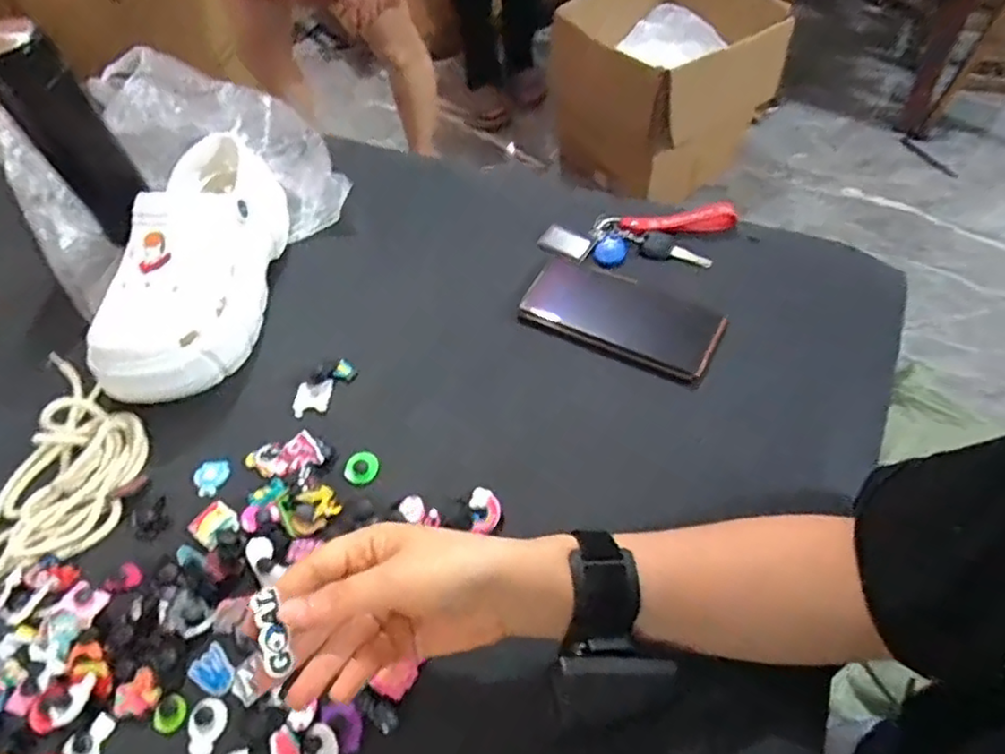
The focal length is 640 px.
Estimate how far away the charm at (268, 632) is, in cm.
30.4
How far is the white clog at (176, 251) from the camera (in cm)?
53.7
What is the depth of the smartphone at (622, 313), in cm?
53.9
